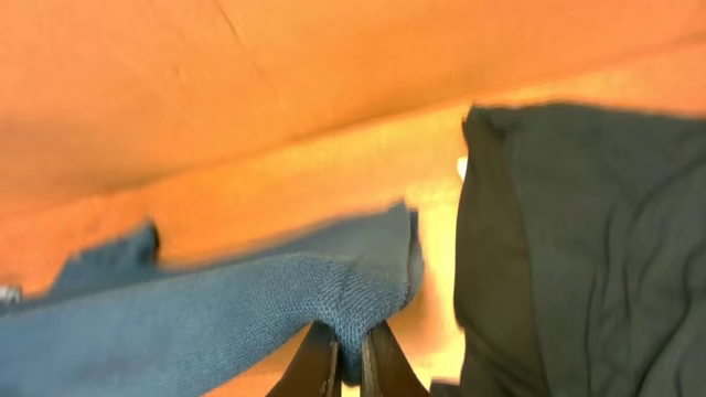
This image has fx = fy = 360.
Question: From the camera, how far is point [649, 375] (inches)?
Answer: 15.3 inches

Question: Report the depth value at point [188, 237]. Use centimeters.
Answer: 63.4 centimeters

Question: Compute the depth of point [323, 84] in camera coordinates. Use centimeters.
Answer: 53.7 centimeters

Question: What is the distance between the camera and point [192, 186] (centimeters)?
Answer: 67.4 centimeters

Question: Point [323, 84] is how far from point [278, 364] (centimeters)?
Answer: 41.5 centimeters

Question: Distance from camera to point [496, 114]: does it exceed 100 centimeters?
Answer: no

